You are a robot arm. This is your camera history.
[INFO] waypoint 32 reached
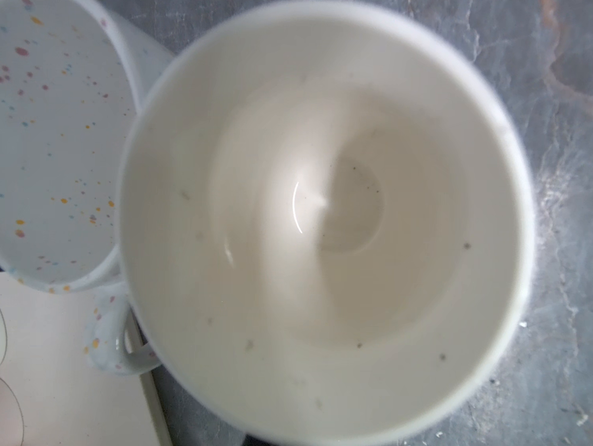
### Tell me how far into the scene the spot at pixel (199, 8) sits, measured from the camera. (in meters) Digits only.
0.173

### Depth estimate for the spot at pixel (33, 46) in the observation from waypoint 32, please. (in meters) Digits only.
0.101

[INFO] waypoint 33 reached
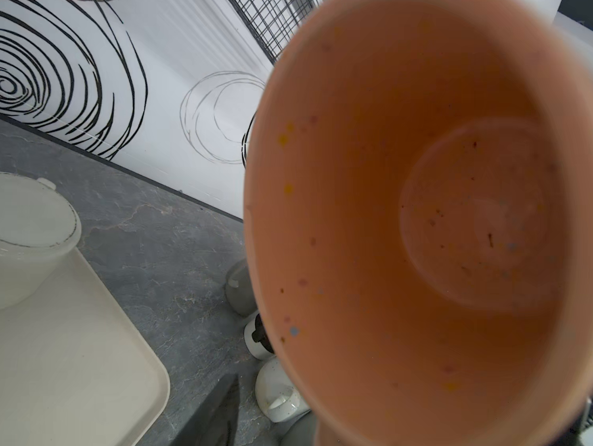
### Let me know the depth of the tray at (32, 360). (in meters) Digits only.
0.241

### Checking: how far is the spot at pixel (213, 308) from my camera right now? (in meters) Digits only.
0.453

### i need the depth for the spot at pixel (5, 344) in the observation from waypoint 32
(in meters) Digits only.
0.254

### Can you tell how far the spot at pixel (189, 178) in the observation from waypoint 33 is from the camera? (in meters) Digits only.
0.598

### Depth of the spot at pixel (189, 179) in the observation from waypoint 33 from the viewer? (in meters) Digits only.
0.600

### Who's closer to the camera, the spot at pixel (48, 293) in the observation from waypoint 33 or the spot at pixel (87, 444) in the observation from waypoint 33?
spot at pixel (87, 444) in the observation from waypoint 33

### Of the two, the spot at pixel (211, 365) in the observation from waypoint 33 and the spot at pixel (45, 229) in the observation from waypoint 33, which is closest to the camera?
spot at pixel (45, 229) in the observation from waypoint 33

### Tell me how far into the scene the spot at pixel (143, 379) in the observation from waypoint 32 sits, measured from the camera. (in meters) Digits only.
0.201

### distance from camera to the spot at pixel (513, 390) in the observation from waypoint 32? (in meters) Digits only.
0.130

